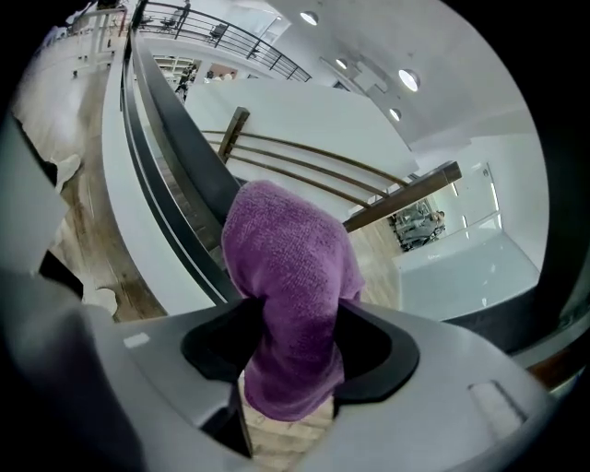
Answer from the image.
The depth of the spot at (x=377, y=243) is 2.105 m.
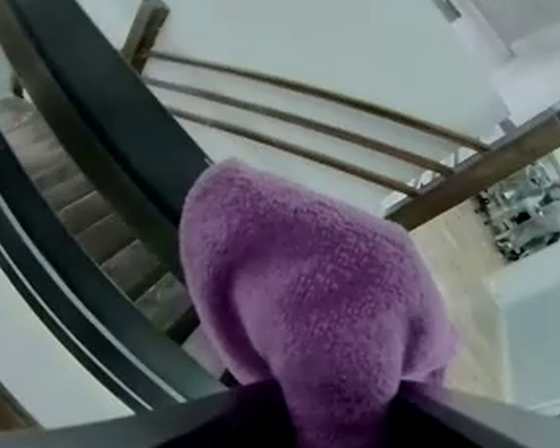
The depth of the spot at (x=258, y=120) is 1.711 m.
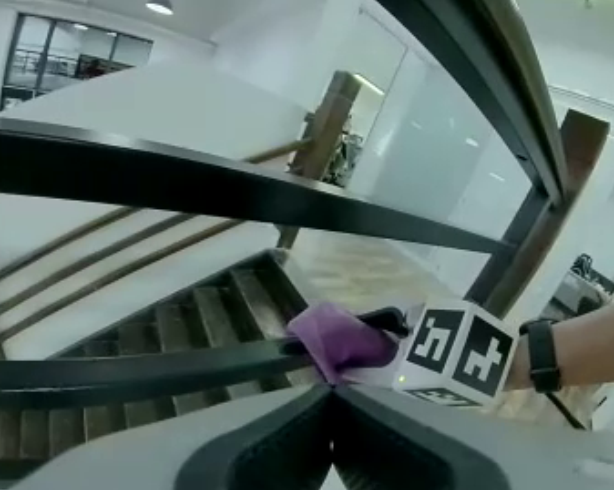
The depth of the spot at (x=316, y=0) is 2.236 m.
